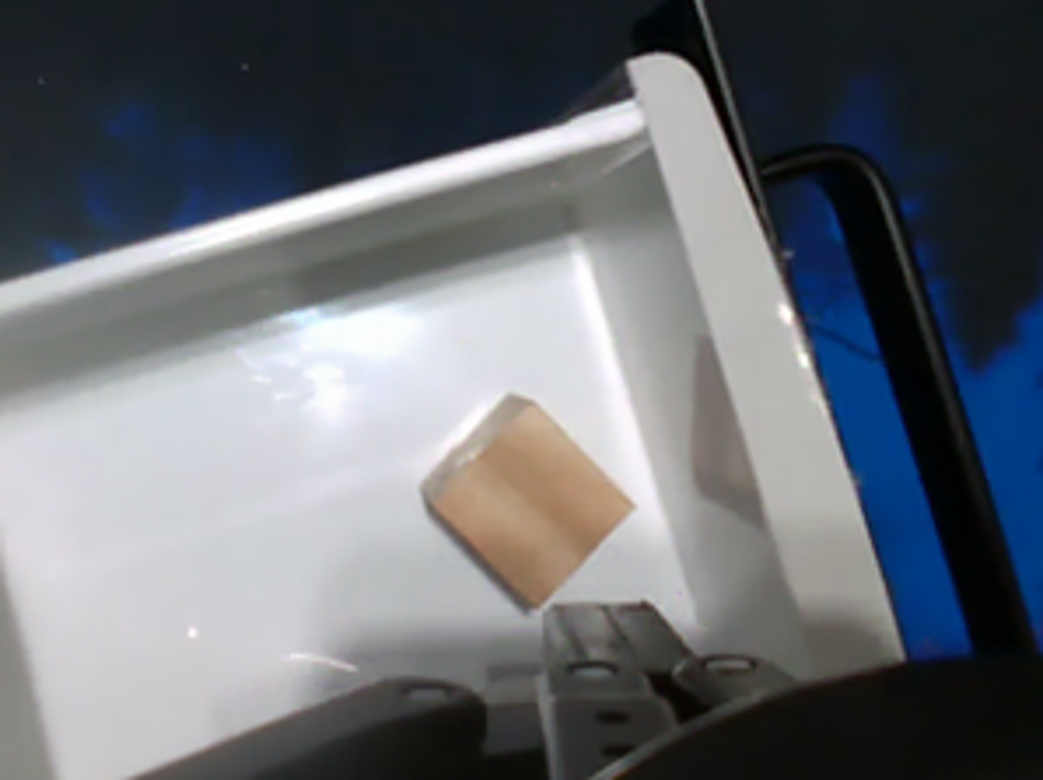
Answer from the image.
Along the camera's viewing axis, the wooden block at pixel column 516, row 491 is 31.3 cm out.
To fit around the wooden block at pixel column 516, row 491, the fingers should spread 3.3 cm.
